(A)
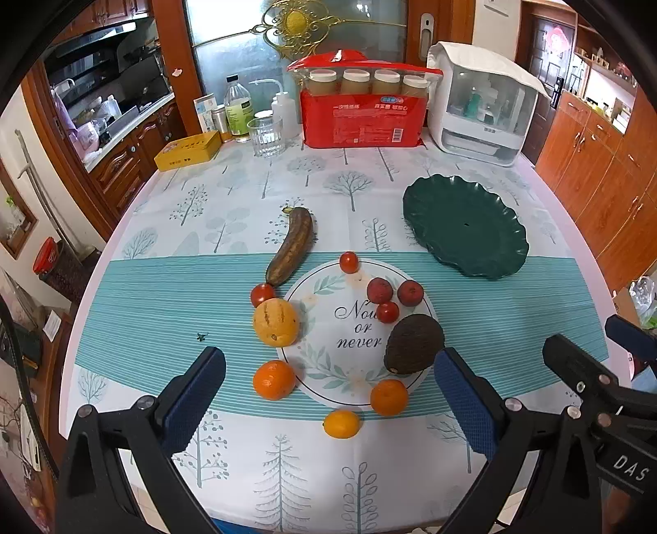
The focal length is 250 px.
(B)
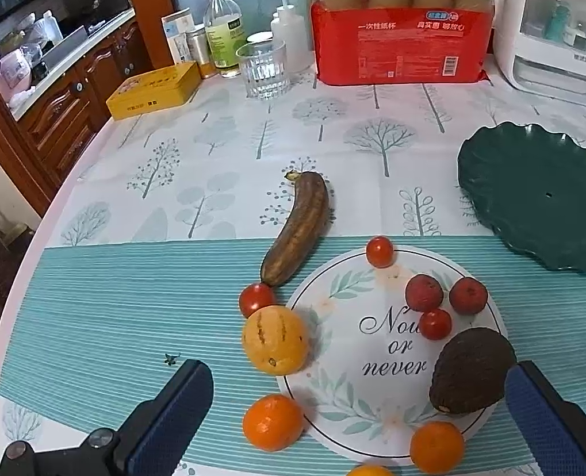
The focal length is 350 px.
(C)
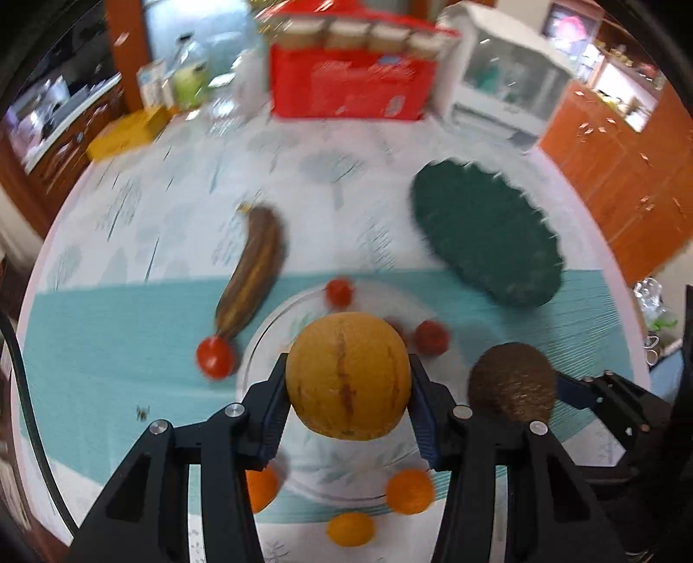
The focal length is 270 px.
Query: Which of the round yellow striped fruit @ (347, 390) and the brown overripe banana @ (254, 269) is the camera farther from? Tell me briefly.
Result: Looks like the brown overripe banana.
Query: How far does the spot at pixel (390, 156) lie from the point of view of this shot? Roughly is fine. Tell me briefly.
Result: About 0.37m.
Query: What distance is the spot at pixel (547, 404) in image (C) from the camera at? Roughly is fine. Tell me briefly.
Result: It's about 0.10m away.
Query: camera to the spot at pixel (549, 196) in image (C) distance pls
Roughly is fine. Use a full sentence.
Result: The camera is 0.40m from the spot at pixel (549, 196) in image (C).
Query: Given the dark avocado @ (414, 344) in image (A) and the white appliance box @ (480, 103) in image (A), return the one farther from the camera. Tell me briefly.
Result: The white appliance box is more distant.
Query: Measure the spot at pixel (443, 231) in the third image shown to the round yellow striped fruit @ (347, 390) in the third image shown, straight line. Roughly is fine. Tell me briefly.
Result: Somewhere around 0.25m.
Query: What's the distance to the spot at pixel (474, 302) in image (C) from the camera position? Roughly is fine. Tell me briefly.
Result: Around 0.26m.
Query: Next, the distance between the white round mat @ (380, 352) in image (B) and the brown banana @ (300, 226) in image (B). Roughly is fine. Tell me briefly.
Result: Close to 0.14m.
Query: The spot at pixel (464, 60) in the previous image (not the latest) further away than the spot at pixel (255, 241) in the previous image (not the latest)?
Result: Yes
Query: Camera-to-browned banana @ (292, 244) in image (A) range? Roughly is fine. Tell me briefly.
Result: Roughly 0.34m from the viewpoint.
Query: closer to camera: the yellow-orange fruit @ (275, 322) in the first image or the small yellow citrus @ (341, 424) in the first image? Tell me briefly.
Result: The closer one is the small yellow citrus.
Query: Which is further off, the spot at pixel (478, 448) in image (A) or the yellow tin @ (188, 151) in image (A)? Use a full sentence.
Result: The yellow tin @ (188, 151) in image (A) is the more distant one.
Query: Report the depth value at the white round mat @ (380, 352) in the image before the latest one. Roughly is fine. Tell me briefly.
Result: The depth is 0.28m.
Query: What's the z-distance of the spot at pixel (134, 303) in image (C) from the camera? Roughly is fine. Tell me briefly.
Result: Approximately 0.22m.
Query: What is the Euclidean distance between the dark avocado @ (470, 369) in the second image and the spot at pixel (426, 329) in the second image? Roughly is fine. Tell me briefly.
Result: My estimate is 0.06m.
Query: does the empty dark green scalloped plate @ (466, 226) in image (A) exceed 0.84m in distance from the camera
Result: No
